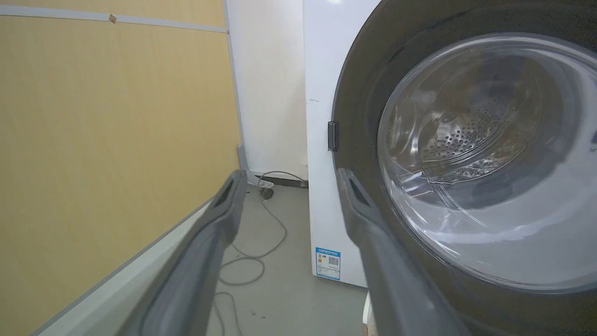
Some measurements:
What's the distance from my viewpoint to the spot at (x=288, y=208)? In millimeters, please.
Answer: ~1073mm
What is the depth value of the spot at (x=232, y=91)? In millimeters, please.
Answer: ~1112mm
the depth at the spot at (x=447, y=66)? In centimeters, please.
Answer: ~38.2cm
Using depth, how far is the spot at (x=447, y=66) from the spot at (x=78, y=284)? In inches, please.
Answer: ~39.8in
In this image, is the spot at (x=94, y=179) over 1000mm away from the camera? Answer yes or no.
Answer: no
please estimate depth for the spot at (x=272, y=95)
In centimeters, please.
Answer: ~111.9cm
